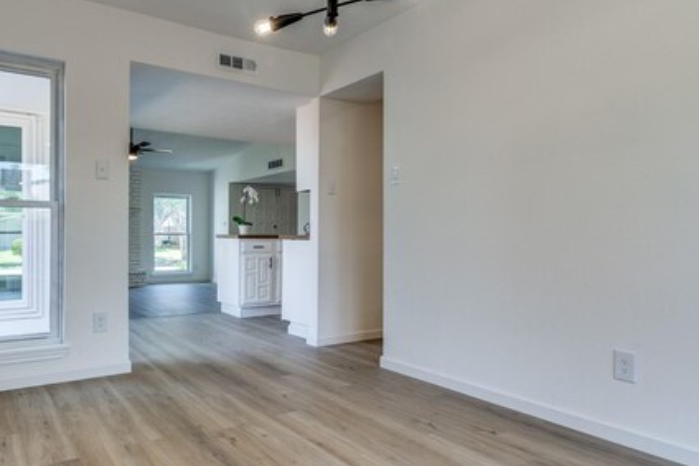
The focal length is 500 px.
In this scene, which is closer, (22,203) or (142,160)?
(22,203)

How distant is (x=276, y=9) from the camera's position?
3379mm

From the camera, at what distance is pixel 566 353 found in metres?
2.63

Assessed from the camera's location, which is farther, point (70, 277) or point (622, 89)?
point (70, 277)

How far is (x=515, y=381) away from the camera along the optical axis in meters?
2.85

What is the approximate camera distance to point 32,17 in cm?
298

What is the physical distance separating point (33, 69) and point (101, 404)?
86.0 inches

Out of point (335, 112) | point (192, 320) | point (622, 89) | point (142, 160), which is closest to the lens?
point (622, 89)

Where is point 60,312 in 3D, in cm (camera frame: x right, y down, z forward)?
(-191, 52, 311)

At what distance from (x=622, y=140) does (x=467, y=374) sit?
1.55 m

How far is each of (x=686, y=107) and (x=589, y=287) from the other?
0.88m

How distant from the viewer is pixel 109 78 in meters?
3.26

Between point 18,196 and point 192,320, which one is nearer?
point 18,196

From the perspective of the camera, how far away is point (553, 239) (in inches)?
106

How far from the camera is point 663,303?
2.31 m

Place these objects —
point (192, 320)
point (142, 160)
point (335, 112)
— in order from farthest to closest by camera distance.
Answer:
point (142, 160) > point (192, 320) > point (335, 112)

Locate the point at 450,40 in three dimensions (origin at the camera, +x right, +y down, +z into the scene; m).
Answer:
(0.63, -1.22, 3.24)

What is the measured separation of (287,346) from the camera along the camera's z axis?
168 inches

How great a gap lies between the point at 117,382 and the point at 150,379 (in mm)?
206

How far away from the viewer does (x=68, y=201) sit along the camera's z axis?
3090 millimetres

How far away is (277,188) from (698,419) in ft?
29.4

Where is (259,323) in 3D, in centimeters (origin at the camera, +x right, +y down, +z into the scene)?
(-100, 100, 537)

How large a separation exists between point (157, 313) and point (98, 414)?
11.5ft
